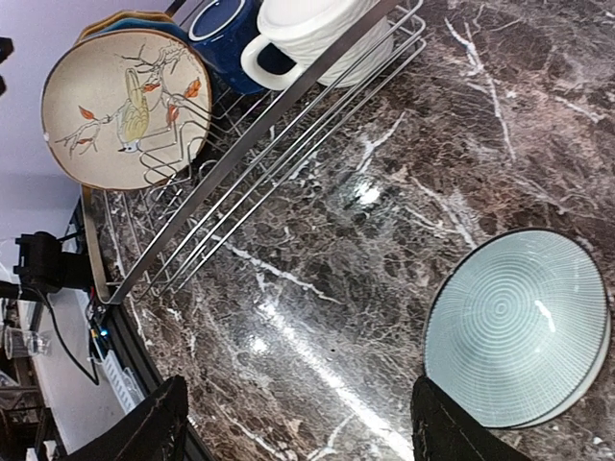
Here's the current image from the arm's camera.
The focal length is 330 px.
If I add a logo on one half, which half keeps it off the part of the dish rack at (178, 221), right or left?
1: right 2: left
1

If this photo were printed and then turned round through a half circle, which side would the dish rack at (178, 221) be on, right or left?
1: left 2: right
2

